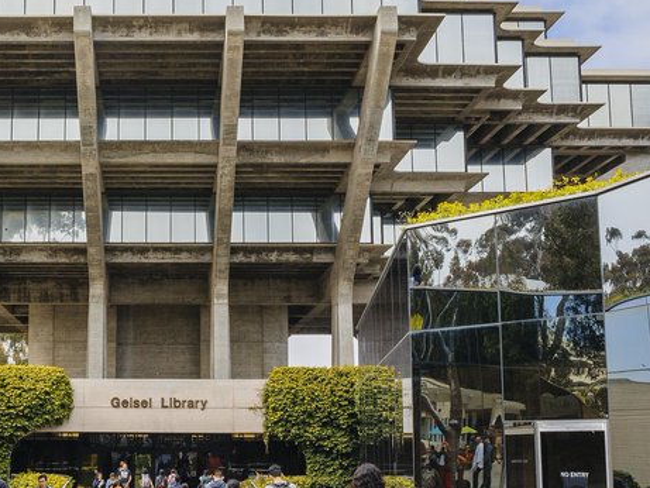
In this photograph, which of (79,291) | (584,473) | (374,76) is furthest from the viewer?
(79,291)

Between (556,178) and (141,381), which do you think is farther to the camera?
(556,178)

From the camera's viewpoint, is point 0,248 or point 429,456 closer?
point 429,456

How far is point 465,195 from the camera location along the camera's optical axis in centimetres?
4971

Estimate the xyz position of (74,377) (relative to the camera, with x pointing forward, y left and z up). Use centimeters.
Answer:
(4981, 1211, -646)

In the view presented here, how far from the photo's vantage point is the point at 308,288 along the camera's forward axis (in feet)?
163

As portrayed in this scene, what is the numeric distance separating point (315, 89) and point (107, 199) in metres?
9.99

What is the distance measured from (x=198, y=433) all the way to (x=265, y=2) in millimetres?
18153

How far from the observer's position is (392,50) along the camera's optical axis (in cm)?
4081

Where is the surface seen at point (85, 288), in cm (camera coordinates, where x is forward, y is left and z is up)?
(4963, 1148, -212)

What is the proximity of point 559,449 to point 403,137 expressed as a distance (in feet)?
121

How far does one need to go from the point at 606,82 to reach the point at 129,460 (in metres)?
31.0

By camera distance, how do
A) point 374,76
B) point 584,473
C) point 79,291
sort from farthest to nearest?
point 79,291, point 374,76, point 584,473

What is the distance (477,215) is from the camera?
50.5 ft

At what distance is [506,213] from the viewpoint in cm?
1512

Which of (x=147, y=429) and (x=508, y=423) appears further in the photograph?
(x=147, y=429)

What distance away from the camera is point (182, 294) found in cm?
4904

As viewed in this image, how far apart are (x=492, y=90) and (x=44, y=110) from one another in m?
19.4

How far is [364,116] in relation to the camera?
4152 centimetres

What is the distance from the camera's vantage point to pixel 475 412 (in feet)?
49.0

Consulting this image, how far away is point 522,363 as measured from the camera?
14.5m

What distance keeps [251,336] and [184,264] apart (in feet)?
21.2

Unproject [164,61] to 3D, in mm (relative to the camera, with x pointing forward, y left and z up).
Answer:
(42392, 6497, 7402)
